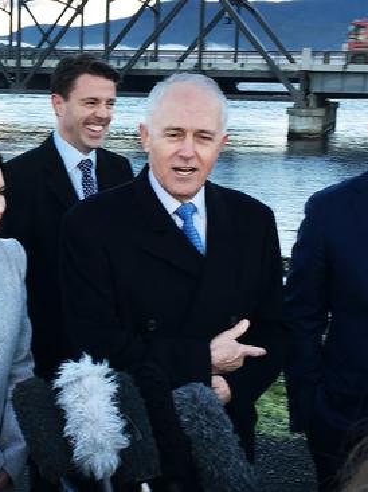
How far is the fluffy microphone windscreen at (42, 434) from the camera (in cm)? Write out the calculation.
Endpoints: (28, 378), (60, 491)
Actual span: about 22.5 cm
Span in pixels = sqrt((60 - 28)^2 + (491 - 378)^2) = 117 px
Focal length: about 900 px
Depth = focal length * actual span / span in pixels = 900 * 22.5 / 117 = 173.1 cm
